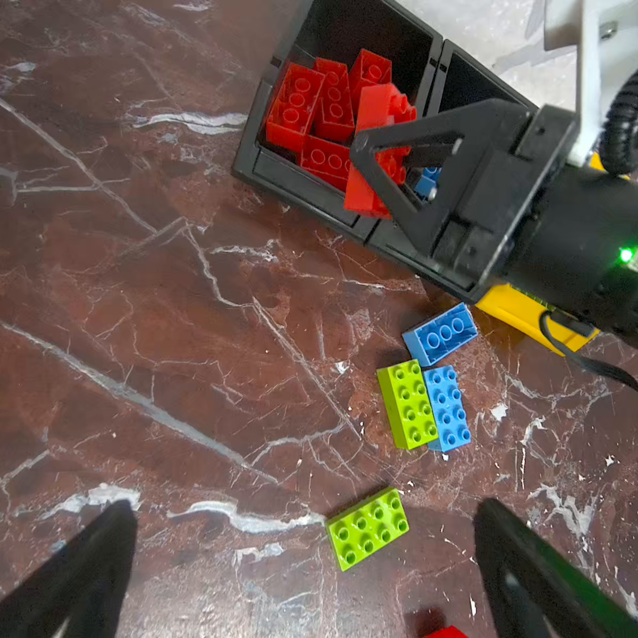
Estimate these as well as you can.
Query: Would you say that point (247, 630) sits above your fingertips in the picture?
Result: No.
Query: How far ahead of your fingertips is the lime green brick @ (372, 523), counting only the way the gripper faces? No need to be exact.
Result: Around 0.12 meters.
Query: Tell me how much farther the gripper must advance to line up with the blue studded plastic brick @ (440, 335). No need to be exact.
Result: Around 0.22 meters.
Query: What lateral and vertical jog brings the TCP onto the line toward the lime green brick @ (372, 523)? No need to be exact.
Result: Right: 0.05 meters, then down: 0.17 meters.
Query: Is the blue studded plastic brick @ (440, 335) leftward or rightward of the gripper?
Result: Right.
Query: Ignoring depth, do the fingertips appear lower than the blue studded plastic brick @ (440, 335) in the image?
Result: Yes.
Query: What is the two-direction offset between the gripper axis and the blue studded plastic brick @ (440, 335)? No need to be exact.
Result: Right: 0.12 meters, then down: 0.07 meters.
